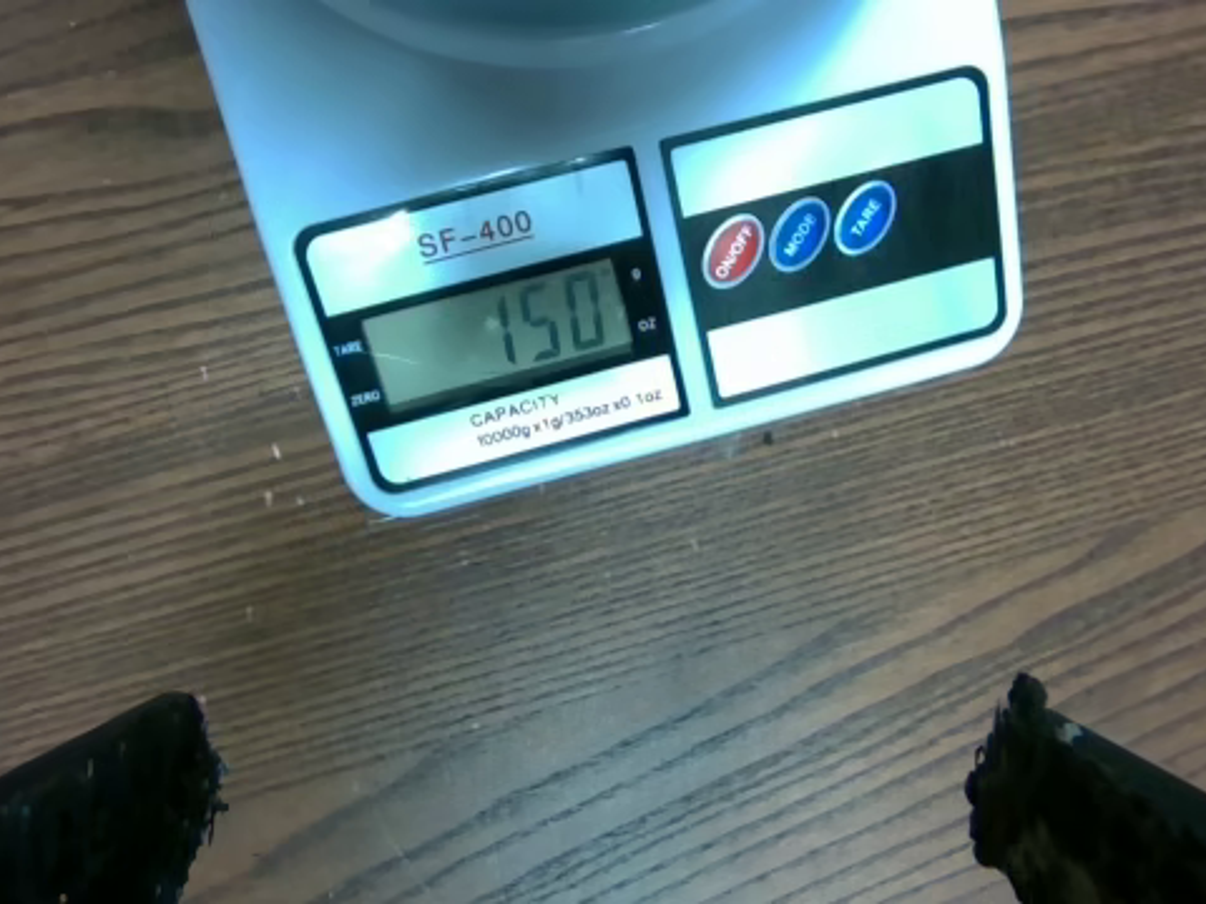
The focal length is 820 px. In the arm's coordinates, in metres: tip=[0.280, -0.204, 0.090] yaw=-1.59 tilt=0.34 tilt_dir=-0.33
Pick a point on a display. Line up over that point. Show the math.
Display: pixel (541, 325)
Where the gripper would land: (565, 542)
Error right in the picture ≈ -0.006 m
Error up in the picture ≈ 0.050 m
Picture right, in the arm's axes = (cos(yaw), sin(yaw)) = (cos(-1.59), sin(-1.59)) = (-0.019, -1.000)
Picture up, in the arm's axes = (-sin(yaw), cos(yaw)) = (1.000, -0.019)
Move = error right · picture right + error up · picture up = -0.006 · (-0.019, -1.000) + 0.050 · (1.000, -0.019) = (0.050, 0.005) m
New position = tip + move = (0.280, -0.204) + (0.050, 0.005) = (0.330, -0.199) m
Distance to move = √(0.050² + 0.005²) = 0.050 m
Lined up before the move (within 0.02 m)? 0.050 ≥ 0.02, so no
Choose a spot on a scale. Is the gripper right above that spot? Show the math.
Scale: pixel (636, 214)
Where the gripper would land: (565, 542)
Error right in the picture ≈ 0.014 m
Error up in the picture ≈ 0.072 m
Picture right, in the arm's axes = (cos(yaw), sin(yaw)) = (cos(-1.59), sin(-1.59)) = (-0.019, -1.000)
Picture up, in the arm's axes = (-sin(yaw), cos(yaw)) = (1.000, -0.019)
Move = error right · picture right + error up · picture up = 0.014 · (-0.019, -1.000) + 0.072 · (1.000, -0.019) = (0.072, -0.015) m
New position = tip + move = (0.280, -0.204) + (0.072, -0.015) = (0.352, -0.219) m
Distance to move = √(0.072² + (-0.015)²) = 0.074 m
Lined up (within 0.02 m)? 0.074 ≥ 0.02, so no
